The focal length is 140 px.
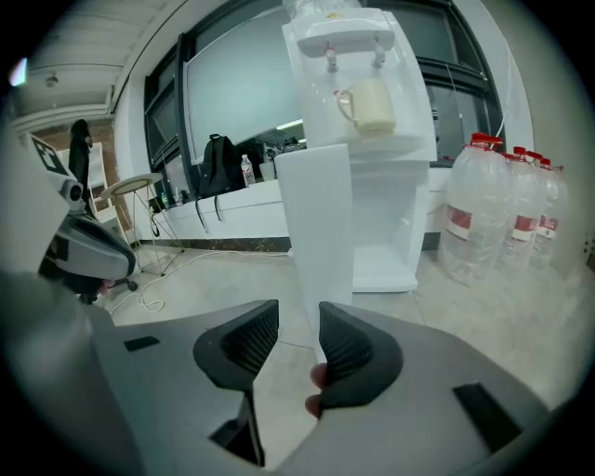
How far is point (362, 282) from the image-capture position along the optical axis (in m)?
0.42

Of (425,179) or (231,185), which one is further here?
(231,185)

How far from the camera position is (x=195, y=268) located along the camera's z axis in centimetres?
76.0

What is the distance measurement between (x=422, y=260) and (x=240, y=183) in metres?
1.19

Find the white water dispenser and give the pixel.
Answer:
[372, 94]

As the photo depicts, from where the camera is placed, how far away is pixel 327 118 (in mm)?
269

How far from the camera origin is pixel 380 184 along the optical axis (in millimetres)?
288

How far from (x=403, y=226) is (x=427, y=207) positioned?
88 mm

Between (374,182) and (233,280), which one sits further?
(233,280)

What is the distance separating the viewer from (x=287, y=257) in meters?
0.72

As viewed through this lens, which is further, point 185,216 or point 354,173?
point 185,216

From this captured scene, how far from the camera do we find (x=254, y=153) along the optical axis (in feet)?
3.32

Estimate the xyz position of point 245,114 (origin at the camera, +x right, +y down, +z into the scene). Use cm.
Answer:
(-40.6, -89.8, 84.9)

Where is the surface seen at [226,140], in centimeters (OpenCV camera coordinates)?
(-52.3, -65.9, 83.9)

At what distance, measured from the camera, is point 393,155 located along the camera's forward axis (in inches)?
9.48

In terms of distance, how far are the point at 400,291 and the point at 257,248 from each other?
2.430 feet

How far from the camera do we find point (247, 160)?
0.86m

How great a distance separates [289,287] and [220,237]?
2.147 feet
